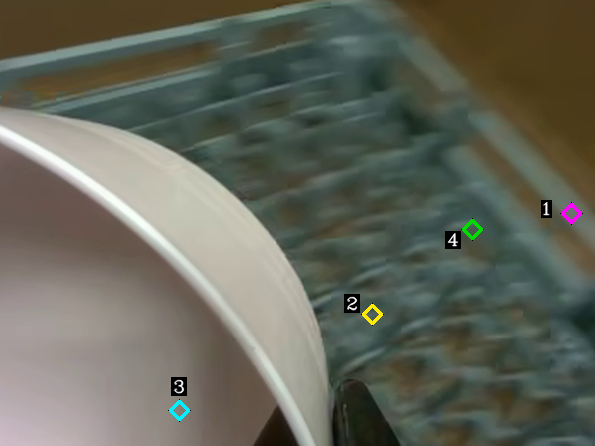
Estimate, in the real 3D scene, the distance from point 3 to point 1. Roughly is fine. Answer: around 0.36 m
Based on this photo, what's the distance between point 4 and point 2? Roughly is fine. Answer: around 0.12 m
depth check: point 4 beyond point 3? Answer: yes
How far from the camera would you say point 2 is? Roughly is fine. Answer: around 0.41 m
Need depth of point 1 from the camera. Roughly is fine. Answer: around 0.40 m
